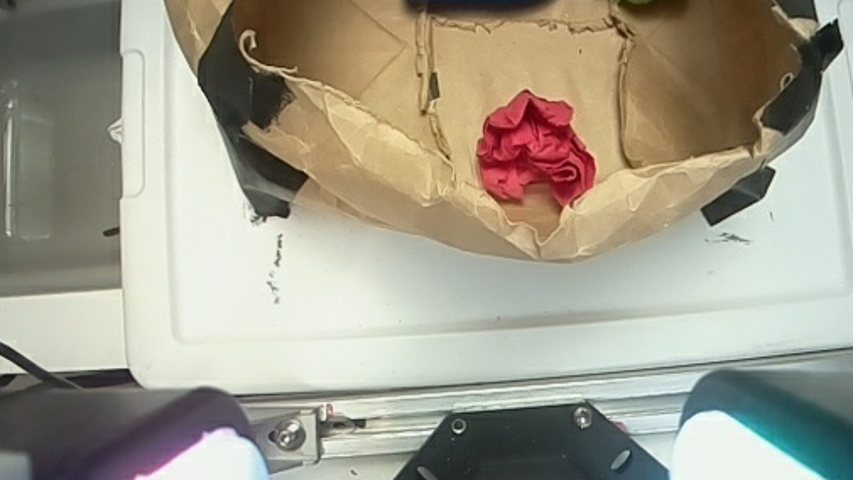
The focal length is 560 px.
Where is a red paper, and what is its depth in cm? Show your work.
Position in the image: (536, 147)
Edge pixels: (479, 143), (590, 152)
Size in pixels = √((590 - 479)² + (152 - 143)²) = 111 px
Physical size ≈ 5.3 cm
Depth = focal length · physical size / size in pixels = 560 · 5.3 / 111 = 26.7 cm
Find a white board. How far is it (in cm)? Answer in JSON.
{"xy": [494, 305], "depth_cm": 28.3}
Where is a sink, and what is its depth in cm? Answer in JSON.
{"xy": [22, 151], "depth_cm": 30.6}
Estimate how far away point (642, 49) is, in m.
0.292
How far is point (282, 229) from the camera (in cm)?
28.7
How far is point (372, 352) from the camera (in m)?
0.281
